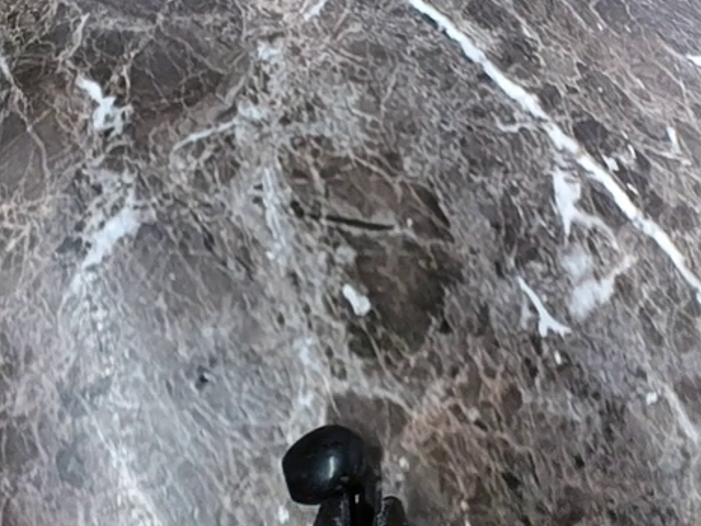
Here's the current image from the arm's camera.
Tell me whether the spot at (x=511, y=17) is closer to the camera than the spot at (x=401, y=283).
Nope.
Depth-wise, how much farther is the spot at (x=221, y=73) than the spot at (x=97, y=286)?
~1.2 inches.
How far is the spot at (x=481, y=371) from me, looking through this camera?
~4.5 inches.
Need the farther of the spot at (x=225, y=426) and the spot at (x=111, y=141) from the camera.
The spot at (x=111, y=141).
I want to know how far the spot at (x=225, y=426) is from the spot at (x=111, y=141).
~3.4 inches.
